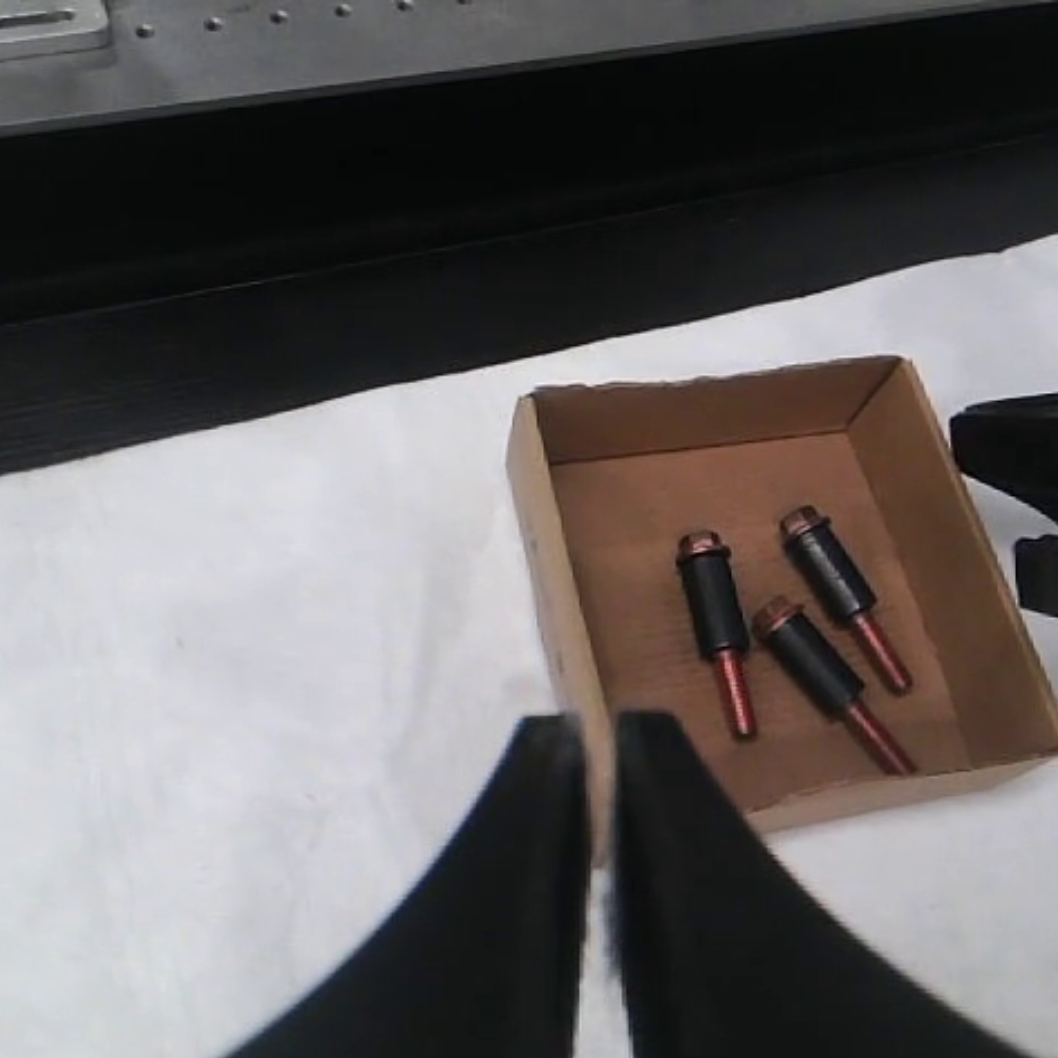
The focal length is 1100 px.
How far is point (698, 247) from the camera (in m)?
0.51
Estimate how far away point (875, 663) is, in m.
0.40
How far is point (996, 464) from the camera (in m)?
0.36
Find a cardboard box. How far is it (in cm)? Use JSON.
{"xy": [622, 468], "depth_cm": 42.3}
